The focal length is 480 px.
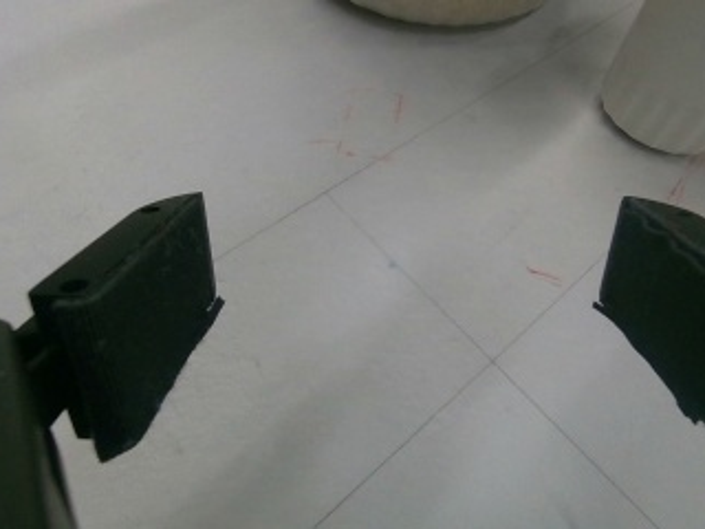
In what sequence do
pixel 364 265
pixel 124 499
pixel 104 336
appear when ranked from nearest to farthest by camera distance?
pixel 104 336 → pixel 124 499 → pixel 364 265

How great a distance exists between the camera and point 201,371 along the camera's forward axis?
15.4 cm

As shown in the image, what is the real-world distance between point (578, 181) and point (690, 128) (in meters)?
0.049

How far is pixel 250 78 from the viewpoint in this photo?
0.228 m

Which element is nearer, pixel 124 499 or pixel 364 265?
pixel 124 499

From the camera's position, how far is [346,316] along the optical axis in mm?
166

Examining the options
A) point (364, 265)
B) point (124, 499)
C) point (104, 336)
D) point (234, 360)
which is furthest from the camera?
point (364, 265)

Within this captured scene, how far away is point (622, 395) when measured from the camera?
15.3 centimetres

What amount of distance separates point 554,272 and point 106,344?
6.13 inches

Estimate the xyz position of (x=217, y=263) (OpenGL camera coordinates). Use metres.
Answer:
(-0.049, 0.000, -0.176)

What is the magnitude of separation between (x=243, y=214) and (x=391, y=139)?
73 mm

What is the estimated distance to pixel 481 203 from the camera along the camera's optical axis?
7.62 inches

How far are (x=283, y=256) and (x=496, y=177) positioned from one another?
0.097 metres

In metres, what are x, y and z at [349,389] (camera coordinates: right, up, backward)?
(-0.001, -0.040, -0.153)

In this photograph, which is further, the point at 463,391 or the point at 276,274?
the point at 276,274

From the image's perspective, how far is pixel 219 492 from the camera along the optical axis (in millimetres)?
136

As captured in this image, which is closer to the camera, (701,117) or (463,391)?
(463,391)

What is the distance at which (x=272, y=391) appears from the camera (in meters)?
0.152

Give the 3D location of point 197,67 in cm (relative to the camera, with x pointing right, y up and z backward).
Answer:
(-7.4, 9.5, -23.2)

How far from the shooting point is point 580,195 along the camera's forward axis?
19.7cm

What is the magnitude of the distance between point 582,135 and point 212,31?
0.623 ft

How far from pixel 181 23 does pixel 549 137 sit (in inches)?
7.61

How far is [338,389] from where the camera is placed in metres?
0.153
